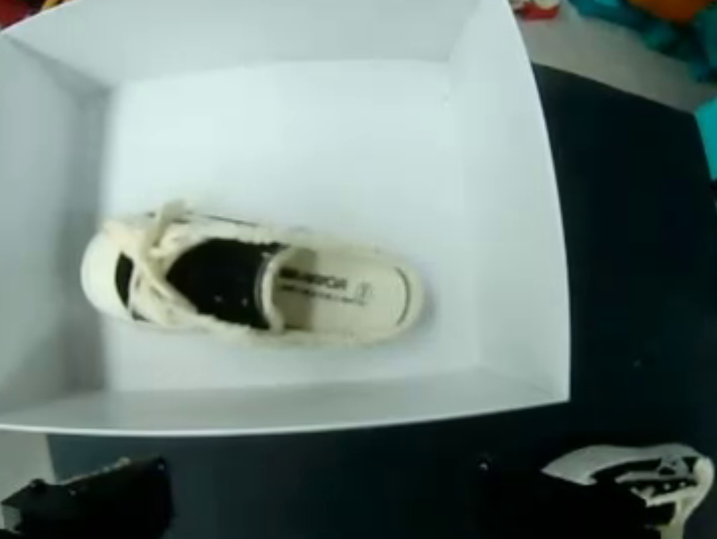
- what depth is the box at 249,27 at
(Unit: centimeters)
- 29.7 cm
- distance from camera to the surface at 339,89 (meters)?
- 0.362 m
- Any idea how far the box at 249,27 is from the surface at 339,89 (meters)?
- 0.101 m
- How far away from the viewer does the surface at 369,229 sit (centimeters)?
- 35.1 cm
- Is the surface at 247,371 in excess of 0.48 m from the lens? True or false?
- false
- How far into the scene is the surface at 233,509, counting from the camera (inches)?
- 12.3 in
